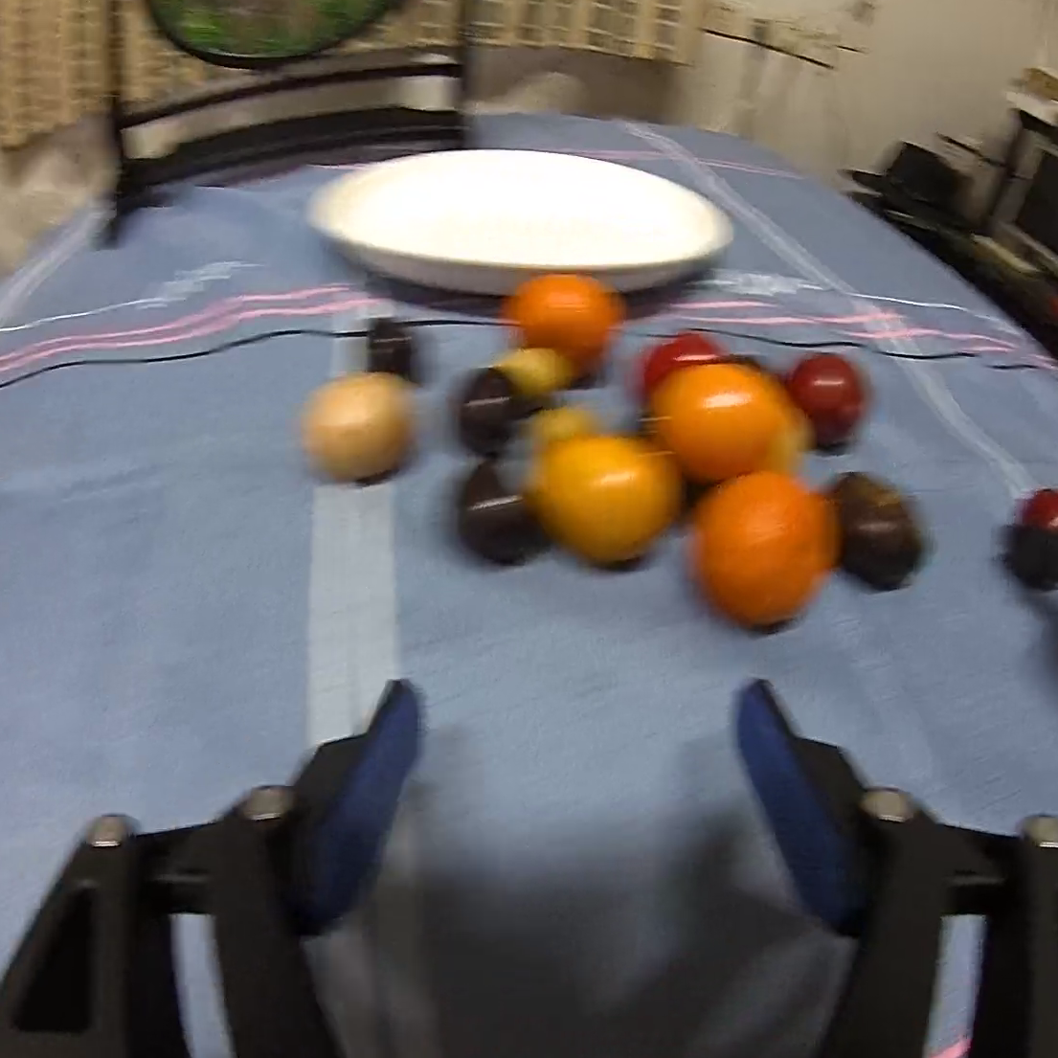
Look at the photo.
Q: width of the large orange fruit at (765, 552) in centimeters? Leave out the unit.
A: 4.3
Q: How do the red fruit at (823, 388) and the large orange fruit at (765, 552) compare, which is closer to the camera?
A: large orange fruit
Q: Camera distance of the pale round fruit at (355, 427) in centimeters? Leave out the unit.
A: 18.5
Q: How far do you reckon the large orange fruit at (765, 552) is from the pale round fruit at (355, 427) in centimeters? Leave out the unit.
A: 13.5
